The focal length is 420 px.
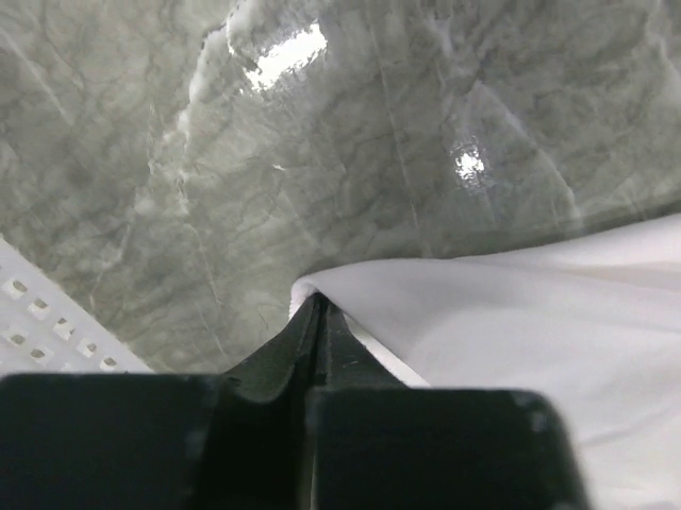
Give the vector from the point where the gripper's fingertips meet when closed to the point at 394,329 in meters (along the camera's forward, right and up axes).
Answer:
(0.001, 0.026, -0.008)

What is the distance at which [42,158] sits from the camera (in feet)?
0.445

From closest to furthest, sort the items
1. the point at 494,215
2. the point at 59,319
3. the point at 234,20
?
the point at 234,20, the point at 494,215, the point at 59,319

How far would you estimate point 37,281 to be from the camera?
151 millimetres

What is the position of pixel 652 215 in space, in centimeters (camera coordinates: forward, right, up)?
(11.8, 9.0, 1.2)

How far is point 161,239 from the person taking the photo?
0.148 meters

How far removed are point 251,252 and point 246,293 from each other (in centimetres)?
2.0

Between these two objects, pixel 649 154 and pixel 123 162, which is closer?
pixel 649 154

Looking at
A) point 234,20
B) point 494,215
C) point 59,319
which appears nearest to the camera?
point 234,20

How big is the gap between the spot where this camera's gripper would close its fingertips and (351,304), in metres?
0.011

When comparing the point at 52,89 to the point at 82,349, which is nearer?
the point at 52,89

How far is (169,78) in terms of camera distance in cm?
11.5

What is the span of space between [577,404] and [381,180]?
0.116 m

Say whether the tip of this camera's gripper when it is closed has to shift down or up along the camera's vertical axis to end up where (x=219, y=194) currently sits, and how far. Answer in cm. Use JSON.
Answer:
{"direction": "up", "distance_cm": 3.8}

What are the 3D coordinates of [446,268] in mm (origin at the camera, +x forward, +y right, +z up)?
(135, 35, -3)

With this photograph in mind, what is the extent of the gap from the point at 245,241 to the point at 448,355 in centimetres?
8.4

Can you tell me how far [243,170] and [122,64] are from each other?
0.043 m

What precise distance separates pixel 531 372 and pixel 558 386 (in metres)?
0.013

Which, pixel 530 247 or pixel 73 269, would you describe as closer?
pixel 530 247

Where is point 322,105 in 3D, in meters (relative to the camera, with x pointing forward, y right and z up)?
(0.114, -0.004, 0.042)

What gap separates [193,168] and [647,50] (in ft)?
0.408

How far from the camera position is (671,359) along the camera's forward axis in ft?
0.454

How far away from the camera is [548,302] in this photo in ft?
0.440

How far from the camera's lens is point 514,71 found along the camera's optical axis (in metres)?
0.102

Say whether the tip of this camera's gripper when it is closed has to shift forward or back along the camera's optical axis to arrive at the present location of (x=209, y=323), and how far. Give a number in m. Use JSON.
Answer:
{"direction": "forward", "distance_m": 0.021}

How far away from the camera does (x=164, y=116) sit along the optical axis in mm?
122

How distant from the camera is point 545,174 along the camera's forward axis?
11.6 centimetres
